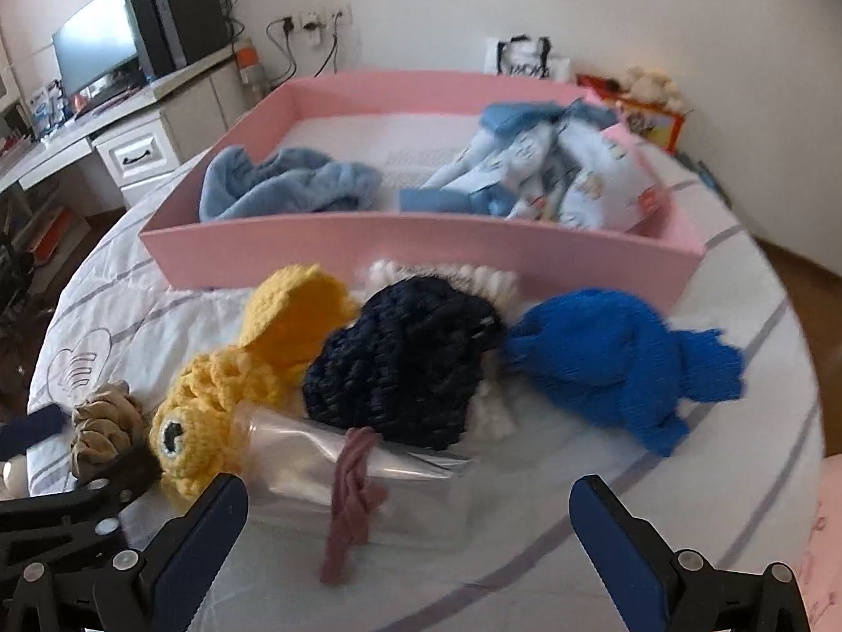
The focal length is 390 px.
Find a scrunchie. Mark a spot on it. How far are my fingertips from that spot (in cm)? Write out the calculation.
Where the fingertips would meet: pixel (409, 476), depth ≈ 12.9 cm
Scrunchie: pixel (405, 370), depth ≈ 11.0 cm
Forward = object depth - fingertip depth = 11.0 - 12.9 = -1.9 cm
Right of the fingertips ≈ -0.2 cm
Down from the fingertips ≈ -3.6 cm
Distance = √(forward² + right² + down²) = √((-1.9)² + (-0.2)² + (-3.6)²) = 4.1 cm
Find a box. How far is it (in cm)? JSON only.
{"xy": [553, 260], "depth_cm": 15.5}
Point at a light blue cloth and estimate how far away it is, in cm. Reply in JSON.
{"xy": [301, 179], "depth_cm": 17.9}
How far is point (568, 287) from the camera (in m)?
0.167
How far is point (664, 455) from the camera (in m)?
0.129
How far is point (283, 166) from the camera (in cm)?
22.2
